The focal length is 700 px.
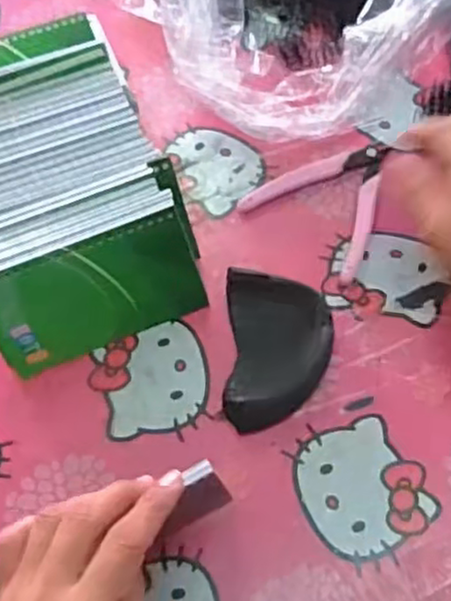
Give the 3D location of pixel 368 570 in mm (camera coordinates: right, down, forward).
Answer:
(82, 155, 394)

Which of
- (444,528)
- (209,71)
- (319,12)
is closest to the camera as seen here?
(444,528)

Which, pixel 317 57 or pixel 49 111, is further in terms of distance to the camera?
pixel 317 57

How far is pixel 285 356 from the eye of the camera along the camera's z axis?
1.443 feet

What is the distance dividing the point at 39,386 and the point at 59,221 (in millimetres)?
109

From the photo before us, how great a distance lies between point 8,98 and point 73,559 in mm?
317

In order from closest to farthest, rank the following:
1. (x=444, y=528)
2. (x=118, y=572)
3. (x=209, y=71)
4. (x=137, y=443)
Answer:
(x=118, y=572), (x=444, y=528), (x=137, y=443), (x=209, y=71)

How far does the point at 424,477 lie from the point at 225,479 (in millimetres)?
120

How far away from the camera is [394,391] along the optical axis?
1.435 ft

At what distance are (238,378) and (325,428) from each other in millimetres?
63

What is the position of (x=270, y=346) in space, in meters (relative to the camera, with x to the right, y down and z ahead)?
(0.029, 0.030, 0.443)

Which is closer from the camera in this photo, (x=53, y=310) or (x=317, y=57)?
(x=53, y=310)

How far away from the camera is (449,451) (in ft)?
1.37

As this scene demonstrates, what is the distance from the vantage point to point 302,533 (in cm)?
40.8

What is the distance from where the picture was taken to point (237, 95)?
1.725 ft

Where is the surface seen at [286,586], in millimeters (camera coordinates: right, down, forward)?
(35, 163, 397)

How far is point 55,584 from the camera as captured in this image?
29.8 cm

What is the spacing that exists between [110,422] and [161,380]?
0.04m

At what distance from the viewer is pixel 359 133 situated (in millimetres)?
533

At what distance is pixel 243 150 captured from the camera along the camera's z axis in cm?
53.3

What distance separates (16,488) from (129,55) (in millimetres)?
358

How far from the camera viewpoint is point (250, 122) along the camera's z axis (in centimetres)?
50.5

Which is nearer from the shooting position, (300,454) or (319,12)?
(300,454)
